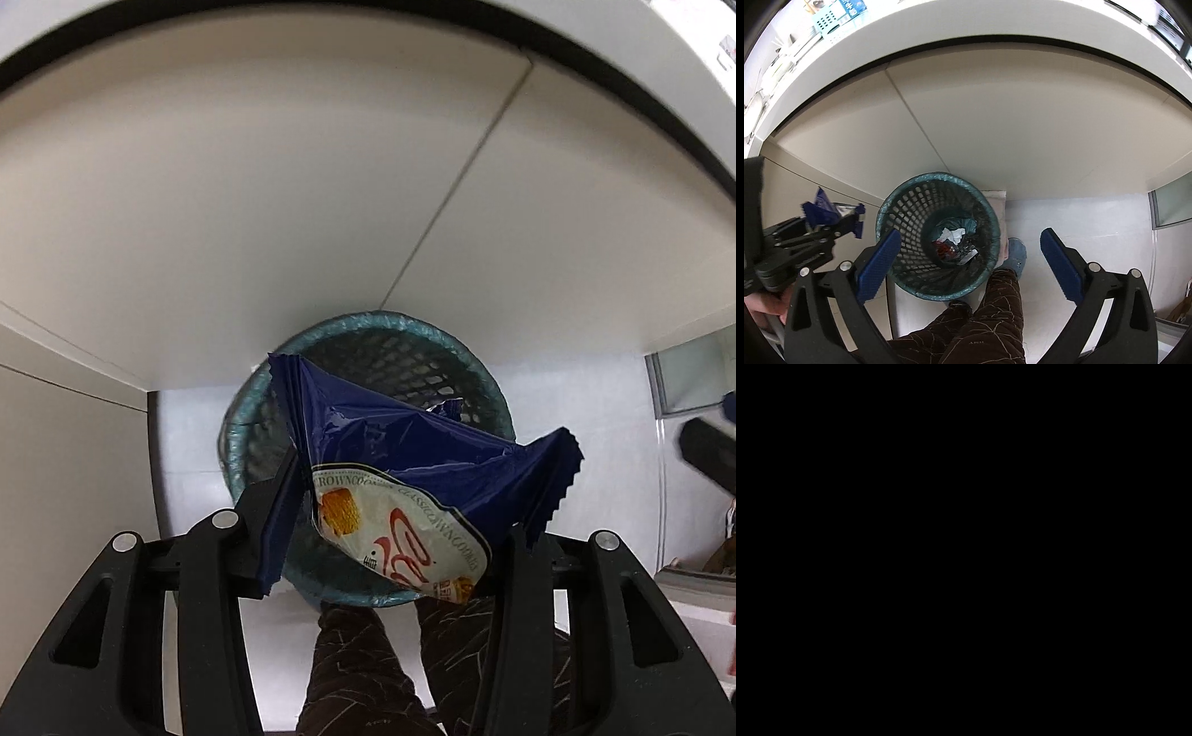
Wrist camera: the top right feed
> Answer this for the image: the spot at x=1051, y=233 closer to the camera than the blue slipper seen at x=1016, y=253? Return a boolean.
true
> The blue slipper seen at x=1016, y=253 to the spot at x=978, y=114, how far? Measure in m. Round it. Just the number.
0.69
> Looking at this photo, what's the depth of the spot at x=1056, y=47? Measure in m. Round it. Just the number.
0.11
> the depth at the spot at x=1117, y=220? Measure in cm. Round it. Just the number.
72
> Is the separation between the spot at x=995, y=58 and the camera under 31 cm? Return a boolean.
true
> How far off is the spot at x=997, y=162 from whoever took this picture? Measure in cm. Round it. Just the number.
37
